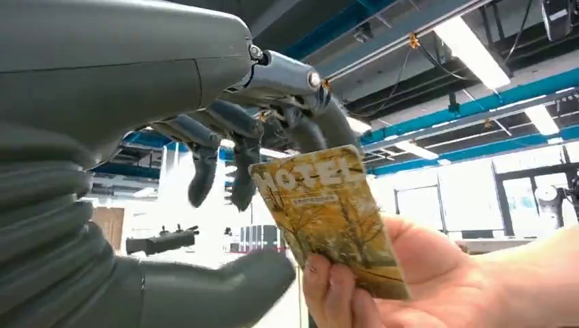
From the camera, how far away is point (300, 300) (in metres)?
0.495

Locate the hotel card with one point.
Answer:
[326, 214]
